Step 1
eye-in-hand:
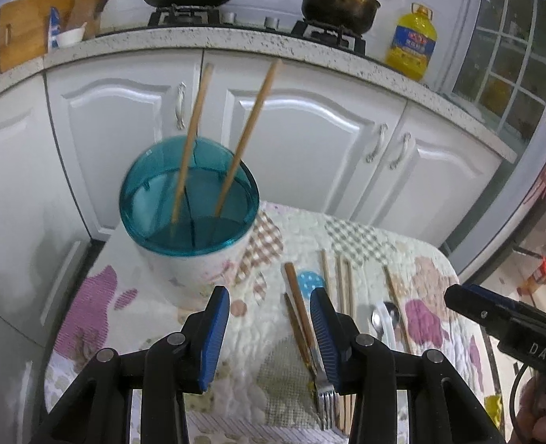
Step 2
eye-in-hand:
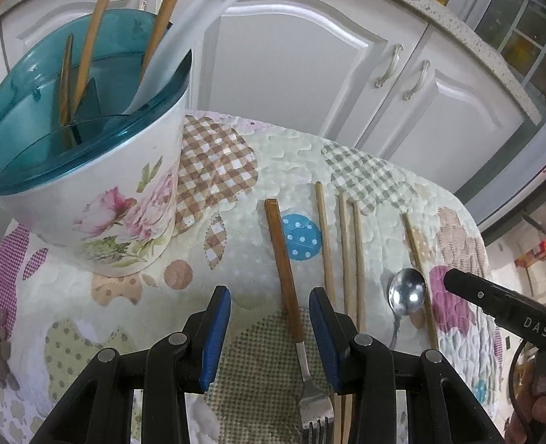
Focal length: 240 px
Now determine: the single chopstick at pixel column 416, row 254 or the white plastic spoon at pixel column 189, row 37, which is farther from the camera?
single chopstick
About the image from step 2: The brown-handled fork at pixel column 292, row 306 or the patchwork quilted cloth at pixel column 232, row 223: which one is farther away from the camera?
patchwork quilted cloth
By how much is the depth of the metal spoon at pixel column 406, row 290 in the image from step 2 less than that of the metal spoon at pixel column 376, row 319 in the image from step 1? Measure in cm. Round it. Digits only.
9
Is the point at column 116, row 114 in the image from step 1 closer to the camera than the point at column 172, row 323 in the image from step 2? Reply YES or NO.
NO
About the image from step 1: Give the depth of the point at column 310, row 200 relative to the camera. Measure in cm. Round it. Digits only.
64
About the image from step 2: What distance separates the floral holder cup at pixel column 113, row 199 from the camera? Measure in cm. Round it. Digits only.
8
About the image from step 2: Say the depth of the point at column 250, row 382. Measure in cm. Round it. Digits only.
13
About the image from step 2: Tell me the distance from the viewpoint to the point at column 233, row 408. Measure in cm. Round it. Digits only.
12
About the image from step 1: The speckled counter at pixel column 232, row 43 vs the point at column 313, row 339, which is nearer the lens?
point at column 313, row 339
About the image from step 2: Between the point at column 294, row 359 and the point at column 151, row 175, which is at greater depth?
point at column 294, row 359
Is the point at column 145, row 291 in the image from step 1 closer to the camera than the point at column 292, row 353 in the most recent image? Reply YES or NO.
NO
